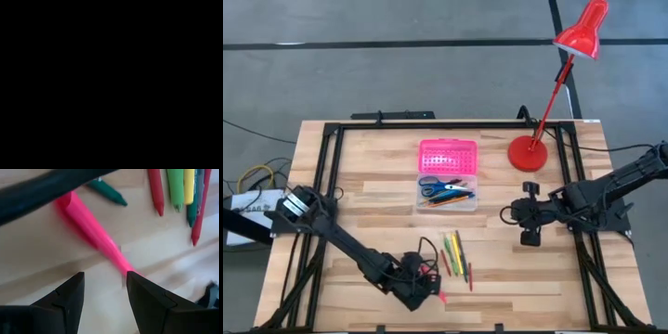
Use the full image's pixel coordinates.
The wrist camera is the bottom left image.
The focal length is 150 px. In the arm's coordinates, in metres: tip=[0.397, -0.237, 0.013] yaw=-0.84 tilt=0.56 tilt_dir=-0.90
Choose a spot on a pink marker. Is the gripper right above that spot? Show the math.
Pink marker: pixel (91, 232)
Where the gripper would land: (95, 270)
Gap right in the picture ≈ -0.008 m
Gap up in the picture ≈ 0.035 m
Picture right, in the arm's axes = (cos(yaw), sin(yaw)) = (cos(-0.84), sin(-0.84)) = (0.667, -0.745)
Picture up, in the arm's axes = (-sin(yaw), cos(yaw)) = (0.745, 0.667)
Move = gap right × picture right + gap up × picture up = -0.008 × (0.667, -0.745) + 0.035 × (0.745, 0.667) = (0.021, 0.029) m
Target = tip + move = (0.397, -0.237) + (0.021, 0.029) = (0.418, -0.208) m
Length of the move = √(0.021² + 0.029²) = 0.036 m
Lined up (within 0.02 m)? 0.036 ≥ 0.02, so no
